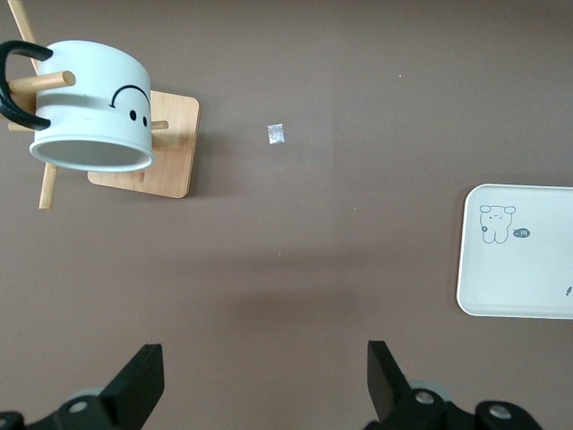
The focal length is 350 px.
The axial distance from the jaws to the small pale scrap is 0.409 m.
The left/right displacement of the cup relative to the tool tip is 0.145 m left.
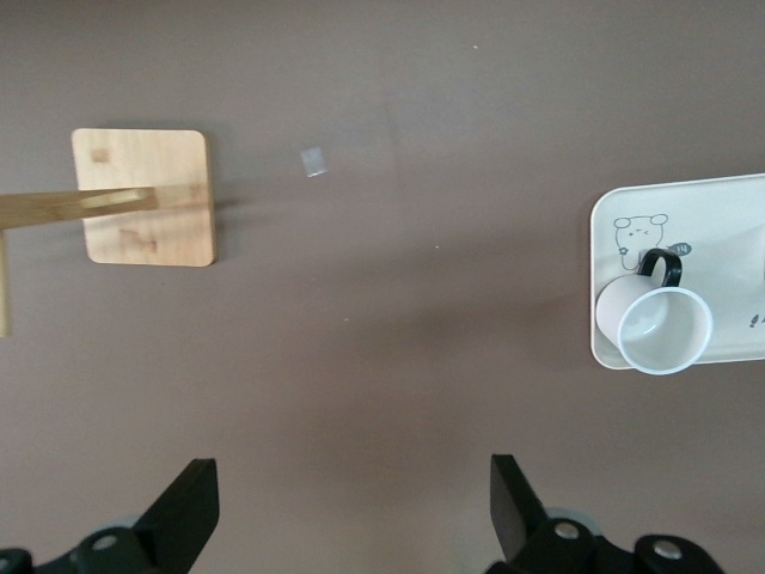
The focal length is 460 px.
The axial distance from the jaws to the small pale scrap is 0.393 m.
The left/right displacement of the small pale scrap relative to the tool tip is 0.076 m left.
